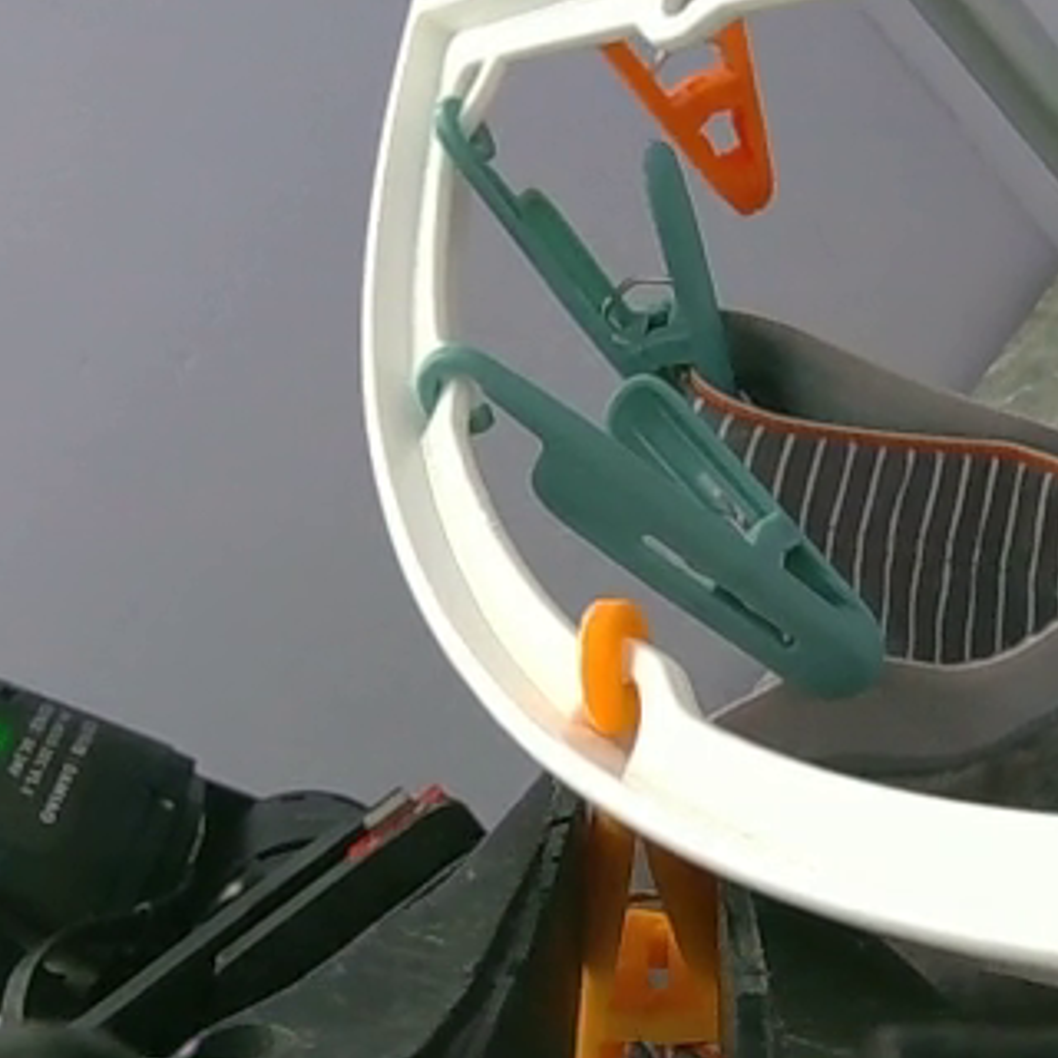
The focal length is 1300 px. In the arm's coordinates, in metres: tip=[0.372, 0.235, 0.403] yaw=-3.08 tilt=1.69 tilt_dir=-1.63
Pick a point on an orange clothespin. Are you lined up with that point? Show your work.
Orange clothespin: pixel (643, 960)
Going straight down, the gripper lands at: (653, 797)
Gap right in the picture ≈ -0.004 m
Gap up in the picture ≈ -0.019 m
Picture right, in the arm's axes = (cos(yaw), sin(yaw)) = (cos(-3.08), sin(-3.08)) = (-0.998, -0.062)
Picture up, in the arm's axes = (-sin(yaw), cos(yaw)) = (0.062, -0.998)
Move = gap right * picture right + gap up * picture up = -0.004 * (-0.998, -0.062) + (-0.019) * (0.062, -0.998) = (0.003, 0.019) m
Target = tip + move = (0.372, 0.235) + (0.003, 0.019) = (0.375, 0.254) m
Length of the move = sqrt(0.003^2 + 0.019^2) = 0.019 m
Lined up (within 0.02 m)? 0.019 < 0.02, so yes
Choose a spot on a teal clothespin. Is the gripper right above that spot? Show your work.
Teal clothespin: pixel (669, 481)
Going straight down, the gripper lands at: (653, 797)
Gap right in the picture ≈ 0.011 m
Gap up in the picture ≈ 0.042 m
Picture right, in the arm's axes = (cos(yaw), sin(yaw)) = (cos(-3.08), sin(-3.08)) = (-0.998, -0.062)
Picture up, in the arm's axes = (-sin(yaw), cos(yaw)) = (0.062, -0.998)
Move = gap right * picture right + gap up * picture up = 0.011 * (-0.998, -0.062) + 0.042 * (0.062, -0.998) = (-0.008, -0.043) m
Target = tip + move = (0.372, 0.235) + (-0.008, -0.043) = (0.364, 0.192) m
Length of the move = sqrt((-0.008)^2 + (-0.043)^2) = 0.044 m
Lined up (within 0.02 m)? 0.044 >= 0.02, so no
